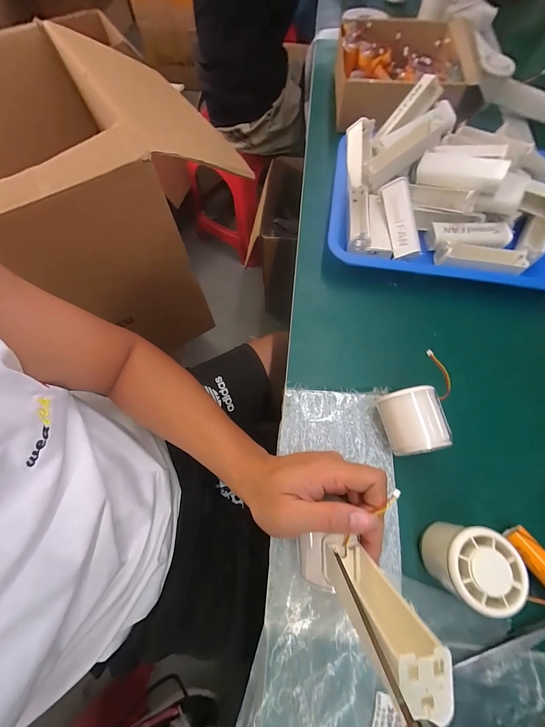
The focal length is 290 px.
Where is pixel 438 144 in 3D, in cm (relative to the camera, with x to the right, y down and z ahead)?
(23.3, -30.7, 40.3)

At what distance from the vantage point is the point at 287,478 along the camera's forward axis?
0.230 meters

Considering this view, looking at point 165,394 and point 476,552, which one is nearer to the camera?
point 476,552

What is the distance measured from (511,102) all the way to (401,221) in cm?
33.7

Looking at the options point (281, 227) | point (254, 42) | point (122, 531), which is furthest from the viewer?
point (281, 227)

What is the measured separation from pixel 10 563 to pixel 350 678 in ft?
0.904

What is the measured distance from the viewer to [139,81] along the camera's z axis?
0.507 meters

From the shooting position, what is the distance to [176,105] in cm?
53.0

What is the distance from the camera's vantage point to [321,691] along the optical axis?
0.236m

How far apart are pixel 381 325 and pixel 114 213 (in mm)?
375

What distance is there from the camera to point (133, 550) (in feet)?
1.003

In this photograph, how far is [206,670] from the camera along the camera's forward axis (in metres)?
0.789

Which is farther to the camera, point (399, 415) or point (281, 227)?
point (281, 227)

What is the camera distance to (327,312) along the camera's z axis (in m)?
0.397

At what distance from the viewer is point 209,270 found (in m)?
1.336

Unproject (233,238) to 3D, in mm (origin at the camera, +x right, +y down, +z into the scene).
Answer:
(-164, -528, 1219)

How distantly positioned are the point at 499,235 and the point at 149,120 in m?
0.622

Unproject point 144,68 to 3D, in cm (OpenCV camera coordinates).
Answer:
(-22.6, -52.2, 50.9)

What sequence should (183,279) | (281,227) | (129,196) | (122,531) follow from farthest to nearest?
(281,227) → (183,279) → (129,196) → (122,531)

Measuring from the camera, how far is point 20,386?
0.205 m

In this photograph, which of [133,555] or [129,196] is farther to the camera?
[129,196]

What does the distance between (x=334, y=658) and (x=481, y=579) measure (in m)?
0.139

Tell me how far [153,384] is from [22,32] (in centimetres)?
58.2
